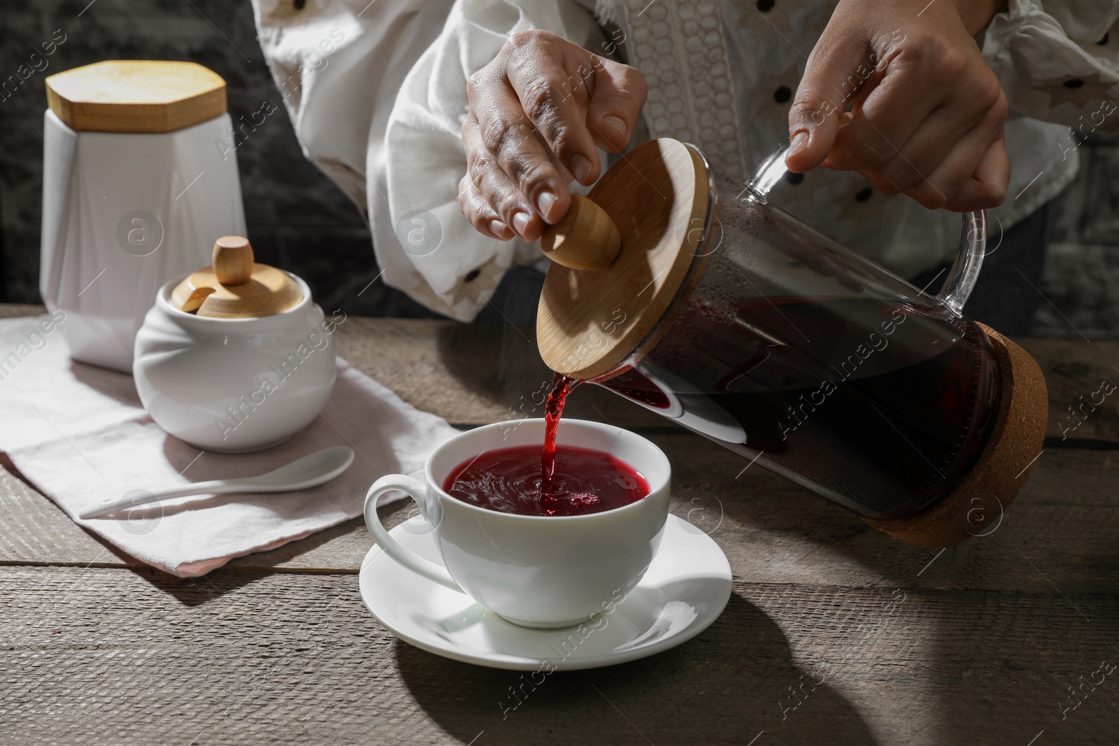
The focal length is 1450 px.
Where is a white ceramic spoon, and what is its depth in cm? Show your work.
Pixel: (262, 483)
Endpoints: (78, 517), (352, 461)
Apparent span = √((352 − 78)² + (517 − 461)²) = 280 px
Real span ≈ 13.2 cm
Distance from the camera = focal length × real span / apparent span = 1450 × 13.2 / 280 = 68.4 cm
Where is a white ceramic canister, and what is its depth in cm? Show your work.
Pixel: (131, 195)
Endpoints: (91, 363), (162, 63)
Apparent span = √((162 − 91)² + (363 − 63)²) = 308 px
Real span ≈ 16.8 cm
Distance from the camera = focal length × real span / apparent span = 1450 × 16.8 / 308 = 79.1 cm
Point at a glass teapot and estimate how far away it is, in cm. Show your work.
Pixel: (792, 345)
Endpoints: (559, 224), (1029, 465)
Apparent span = √((1029 − 559)² + (465 − 224)²) = 528 px
Real span ≈ 19.9 cm
Distance from the camera = focal length × real span / apparent span = 1450 × 19.9 / 528 = 54.6 cm
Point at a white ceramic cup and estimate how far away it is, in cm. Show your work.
Pixel: (533, 544)
Endpoints: (369, 529), (663, 531)
Apparent span = √((663 − 369)² + (531 − 529)²) = 294 px
Real span ≈ 11.1 cm
Distance from the camera = focal length × real span / apparent span = 1450 × 11.1 / 294 = 54.7 cm
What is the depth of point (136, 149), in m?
0.778
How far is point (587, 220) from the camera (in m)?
0.510
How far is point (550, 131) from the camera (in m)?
0.585
